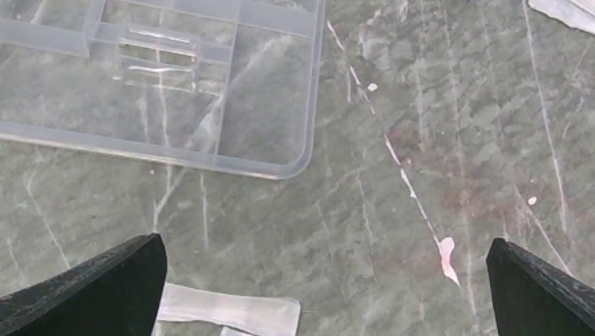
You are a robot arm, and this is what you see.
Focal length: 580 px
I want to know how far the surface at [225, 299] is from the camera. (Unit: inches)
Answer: Looks like 13.4 inches.
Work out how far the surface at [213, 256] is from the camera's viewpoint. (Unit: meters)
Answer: It's 0.352 meters away.
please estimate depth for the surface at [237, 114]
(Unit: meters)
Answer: The surface at [237, 114] sits about 0.390 meters away.
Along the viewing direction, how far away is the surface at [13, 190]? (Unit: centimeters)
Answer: Looks like 34.8 centimeters.
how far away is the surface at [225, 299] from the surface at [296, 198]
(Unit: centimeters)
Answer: Looks like 7.9 centimeters.
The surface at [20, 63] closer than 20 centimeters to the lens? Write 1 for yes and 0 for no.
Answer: 0
